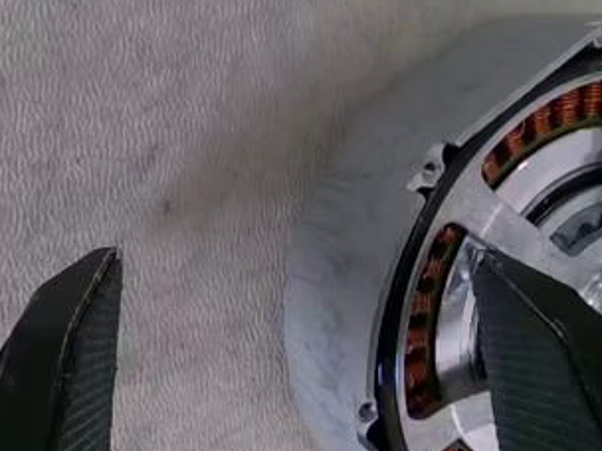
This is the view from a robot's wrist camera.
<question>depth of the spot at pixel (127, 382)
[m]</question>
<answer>~0.118 m</answer>
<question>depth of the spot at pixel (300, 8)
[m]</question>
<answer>~0.117 m</answer>
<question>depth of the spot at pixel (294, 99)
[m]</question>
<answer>~0.121 m</answer>
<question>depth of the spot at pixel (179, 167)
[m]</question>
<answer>~0.114 m</answer>
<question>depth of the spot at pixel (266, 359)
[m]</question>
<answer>~0.128 m</answer>
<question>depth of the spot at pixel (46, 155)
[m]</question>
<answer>~0.103 m</answer>
